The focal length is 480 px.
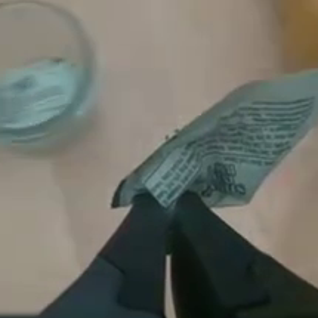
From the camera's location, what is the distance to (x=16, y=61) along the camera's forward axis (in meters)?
0.233

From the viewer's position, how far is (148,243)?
8.1 centimetres

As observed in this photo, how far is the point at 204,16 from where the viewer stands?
0.916 feet

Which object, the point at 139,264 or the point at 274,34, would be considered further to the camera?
the point at 274,34

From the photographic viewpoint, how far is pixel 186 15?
279 mm

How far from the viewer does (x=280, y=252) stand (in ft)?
0.805

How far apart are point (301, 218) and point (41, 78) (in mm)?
149

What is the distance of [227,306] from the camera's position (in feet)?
0.205

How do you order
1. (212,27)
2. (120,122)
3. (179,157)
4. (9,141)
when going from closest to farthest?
(179,157) → (9,141) → (120,122) → (212,27)

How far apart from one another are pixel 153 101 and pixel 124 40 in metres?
0.040

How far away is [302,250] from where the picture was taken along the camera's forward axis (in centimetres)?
24.6

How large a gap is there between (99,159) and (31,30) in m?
0.074

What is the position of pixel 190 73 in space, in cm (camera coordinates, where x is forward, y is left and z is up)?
(26.8, -1.6, 4.8)

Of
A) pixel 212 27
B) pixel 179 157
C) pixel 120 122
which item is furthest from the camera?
pixel 212 27

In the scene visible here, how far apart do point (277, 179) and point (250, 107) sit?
0.166 metres

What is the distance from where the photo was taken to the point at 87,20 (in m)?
0.273

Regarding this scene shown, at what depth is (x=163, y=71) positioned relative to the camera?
10.52 inches

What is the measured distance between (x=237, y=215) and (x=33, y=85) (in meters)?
0.123

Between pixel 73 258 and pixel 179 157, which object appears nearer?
pixel 179 157

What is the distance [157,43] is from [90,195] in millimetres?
95

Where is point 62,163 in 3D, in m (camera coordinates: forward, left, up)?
(0.248, 0.051, -0.002)

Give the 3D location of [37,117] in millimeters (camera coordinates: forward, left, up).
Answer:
(231, 60, 20)

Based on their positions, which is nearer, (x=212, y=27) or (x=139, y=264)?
(x=139, y=264)
